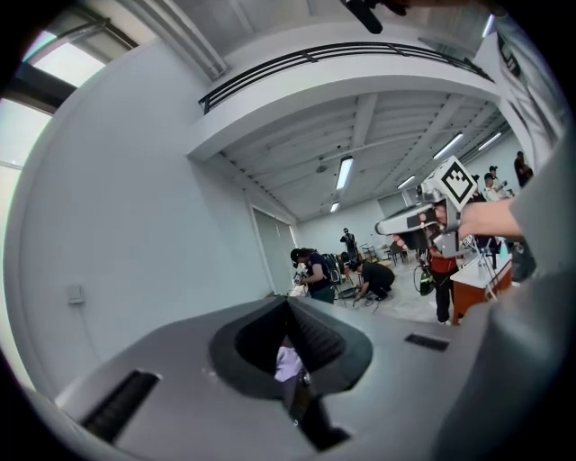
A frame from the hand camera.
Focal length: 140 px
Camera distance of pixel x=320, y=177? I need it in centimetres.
Approximately 287.1 centimetres

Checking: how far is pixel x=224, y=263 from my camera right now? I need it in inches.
Approximately 47.8 inches

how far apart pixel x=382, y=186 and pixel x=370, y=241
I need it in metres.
Approximately 2.119 metres

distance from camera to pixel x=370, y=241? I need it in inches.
Approximately 161.8 inches

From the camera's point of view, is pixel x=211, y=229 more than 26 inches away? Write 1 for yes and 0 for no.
1

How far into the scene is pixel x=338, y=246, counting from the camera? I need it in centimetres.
Approximately 432.2 centimetres

